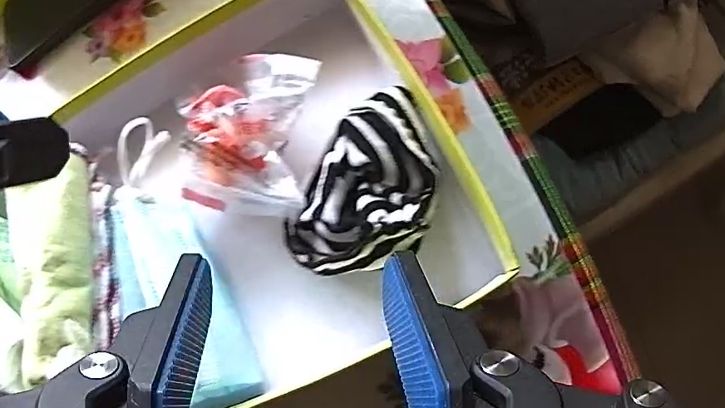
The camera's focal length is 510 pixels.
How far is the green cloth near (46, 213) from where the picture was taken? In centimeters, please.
about 19.8 centimeters
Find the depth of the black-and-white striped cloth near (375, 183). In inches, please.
about 6.8 inches
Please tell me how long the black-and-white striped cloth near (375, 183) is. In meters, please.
about 0.066 meters
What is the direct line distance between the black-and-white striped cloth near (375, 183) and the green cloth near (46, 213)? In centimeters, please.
about 13.6 centimeters
